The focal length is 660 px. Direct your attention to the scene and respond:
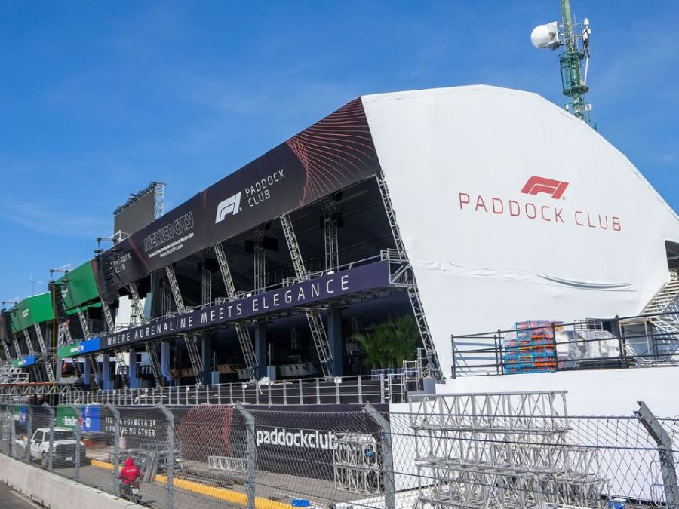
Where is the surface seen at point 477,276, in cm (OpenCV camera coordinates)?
(532, 84, 2560)

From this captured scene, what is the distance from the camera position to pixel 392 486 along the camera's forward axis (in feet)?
23.2

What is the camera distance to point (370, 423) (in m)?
18.9

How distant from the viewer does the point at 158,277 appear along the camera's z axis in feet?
156

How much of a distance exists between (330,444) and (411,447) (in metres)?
2.92

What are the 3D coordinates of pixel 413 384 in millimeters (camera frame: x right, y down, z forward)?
(2540, 4494, 22959)

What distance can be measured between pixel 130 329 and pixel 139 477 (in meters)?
32.7

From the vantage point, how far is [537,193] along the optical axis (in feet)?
93.2

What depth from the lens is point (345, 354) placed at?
129 feet

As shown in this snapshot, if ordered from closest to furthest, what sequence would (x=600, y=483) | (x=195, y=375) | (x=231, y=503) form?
(x=231, y=503) < (x=600, y=483) < (x=195, y=375)

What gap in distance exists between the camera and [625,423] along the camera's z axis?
15524mm

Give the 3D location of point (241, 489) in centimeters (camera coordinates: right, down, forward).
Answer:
(-238, 574, 1606)

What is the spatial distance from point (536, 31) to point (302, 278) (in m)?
33.5

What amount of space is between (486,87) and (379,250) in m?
14.8

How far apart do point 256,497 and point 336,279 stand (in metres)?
13.7

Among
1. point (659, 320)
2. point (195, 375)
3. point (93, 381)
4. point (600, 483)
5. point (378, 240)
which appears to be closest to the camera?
point (600, 483)

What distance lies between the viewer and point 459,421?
14410mm

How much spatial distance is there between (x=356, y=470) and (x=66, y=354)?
45.0m

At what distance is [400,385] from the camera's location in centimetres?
2281

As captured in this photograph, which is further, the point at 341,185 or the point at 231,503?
the point at 341,185

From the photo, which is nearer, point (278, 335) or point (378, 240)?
point (378, 240)

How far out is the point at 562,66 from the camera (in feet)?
194

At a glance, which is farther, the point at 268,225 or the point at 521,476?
the point at 268,225
